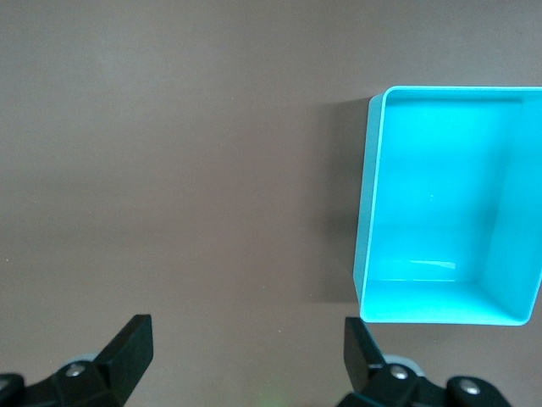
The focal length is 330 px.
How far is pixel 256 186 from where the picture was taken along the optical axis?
51.3cm

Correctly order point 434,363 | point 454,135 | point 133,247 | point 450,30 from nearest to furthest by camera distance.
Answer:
point 450,30 < point 454,135 < point 133,247 < point 434,363

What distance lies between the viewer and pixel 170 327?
23.39 inches

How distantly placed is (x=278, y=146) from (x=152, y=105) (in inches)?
7.67

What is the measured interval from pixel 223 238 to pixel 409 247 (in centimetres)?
30.6

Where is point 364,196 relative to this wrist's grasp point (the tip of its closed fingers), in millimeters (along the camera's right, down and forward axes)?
(145, -72, 316)

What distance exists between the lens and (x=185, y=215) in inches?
20.91

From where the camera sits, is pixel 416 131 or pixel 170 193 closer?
pixel 416 131

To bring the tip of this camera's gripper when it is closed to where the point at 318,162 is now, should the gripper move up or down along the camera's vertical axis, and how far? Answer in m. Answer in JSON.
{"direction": "up", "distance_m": 0.124}

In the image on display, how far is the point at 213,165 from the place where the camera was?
506 mm

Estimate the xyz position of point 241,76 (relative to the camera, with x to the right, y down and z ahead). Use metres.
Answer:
(-0.045, -0.183, 0.468)

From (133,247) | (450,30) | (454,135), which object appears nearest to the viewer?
(450,30)

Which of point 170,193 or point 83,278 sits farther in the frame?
point 83,278

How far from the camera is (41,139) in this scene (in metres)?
0.502

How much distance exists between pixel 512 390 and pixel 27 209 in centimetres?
91.9

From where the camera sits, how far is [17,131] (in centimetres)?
49.9

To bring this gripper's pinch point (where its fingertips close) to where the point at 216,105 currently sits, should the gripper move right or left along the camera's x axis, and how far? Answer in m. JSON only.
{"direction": "left", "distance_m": 0.072}

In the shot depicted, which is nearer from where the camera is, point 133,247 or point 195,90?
point 195,90

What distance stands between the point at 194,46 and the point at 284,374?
0.581 meters

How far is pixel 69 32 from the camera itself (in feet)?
1.502

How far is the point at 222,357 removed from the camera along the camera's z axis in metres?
0.609

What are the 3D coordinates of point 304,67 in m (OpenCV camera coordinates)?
(0.044, -0.194, 0.461)

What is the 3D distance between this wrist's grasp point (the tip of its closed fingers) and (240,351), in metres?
0.491

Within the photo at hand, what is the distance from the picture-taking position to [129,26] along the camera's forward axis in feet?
1.487

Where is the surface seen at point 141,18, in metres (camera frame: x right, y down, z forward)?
(-0.183, -0.258, 0.450)

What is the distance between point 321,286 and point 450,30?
1.397 feet

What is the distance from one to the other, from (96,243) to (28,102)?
0.239 m
